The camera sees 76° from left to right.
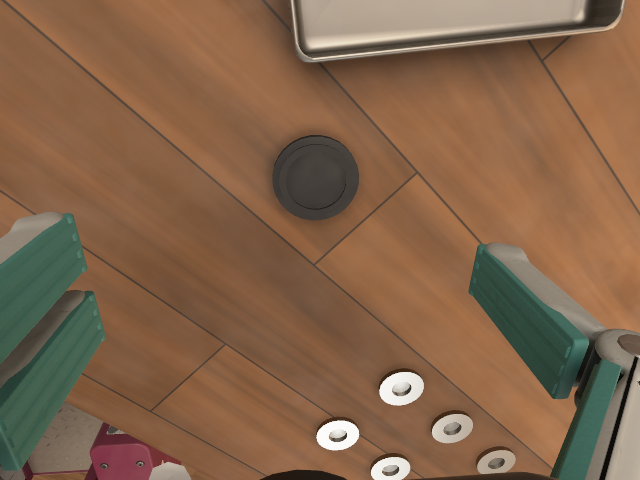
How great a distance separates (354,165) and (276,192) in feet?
0.16

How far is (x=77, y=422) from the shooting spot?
100.3 centimetres

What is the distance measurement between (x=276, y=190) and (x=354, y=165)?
0.05 metres

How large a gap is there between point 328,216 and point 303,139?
50mm

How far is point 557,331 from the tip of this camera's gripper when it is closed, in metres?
0.07

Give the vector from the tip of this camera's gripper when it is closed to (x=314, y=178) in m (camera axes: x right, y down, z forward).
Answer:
(0.007, -0.047, 0.114)

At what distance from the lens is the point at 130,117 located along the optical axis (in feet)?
0.75

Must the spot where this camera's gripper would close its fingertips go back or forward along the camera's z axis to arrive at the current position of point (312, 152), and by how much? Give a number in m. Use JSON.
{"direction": "forward", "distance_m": 0.107}

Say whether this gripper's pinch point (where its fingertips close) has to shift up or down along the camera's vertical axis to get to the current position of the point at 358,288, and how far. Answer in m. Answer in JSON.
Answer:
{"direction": "down", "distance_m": 0.023}

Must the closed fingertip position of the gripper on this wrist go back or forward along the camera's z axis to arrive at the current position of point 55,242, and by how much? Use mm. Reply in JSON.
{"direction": "back", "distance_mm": 25}

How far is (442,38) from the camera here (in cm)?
21.8

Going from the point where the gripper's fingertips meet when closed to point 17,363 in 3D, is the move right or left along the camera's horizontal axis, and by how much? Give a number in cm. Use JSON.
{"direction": "left", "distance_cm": 6.2}

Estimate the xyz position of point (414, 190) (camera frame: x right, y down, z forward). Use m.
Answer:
(0.059, -0.031, 0.260)

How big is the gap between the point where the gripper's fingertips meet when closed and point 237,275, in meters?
0.15

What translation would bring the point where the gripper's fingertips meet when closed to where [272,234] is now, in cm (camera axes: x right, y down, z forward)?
(-2.1, -1.4, 13.3)

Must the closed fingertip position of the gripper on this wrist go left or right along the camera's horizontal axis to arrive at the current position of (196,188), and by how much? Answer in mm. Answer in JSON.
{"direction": "left", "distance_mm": 64}

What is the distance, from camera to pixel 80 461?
1.06 metres

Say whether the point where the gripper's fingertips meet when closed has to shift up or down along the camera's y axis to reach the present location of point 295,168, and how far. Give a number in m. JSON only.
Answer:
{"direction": "up", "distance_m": 0.052}

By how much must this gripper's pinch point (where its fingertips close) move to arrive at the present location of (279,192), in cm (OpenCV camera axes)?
(-1.4, -3.9, 11.6)

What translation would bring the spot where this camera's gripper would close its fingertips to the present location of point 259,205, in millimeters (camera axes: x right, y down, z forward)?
(-28, -32, 124)
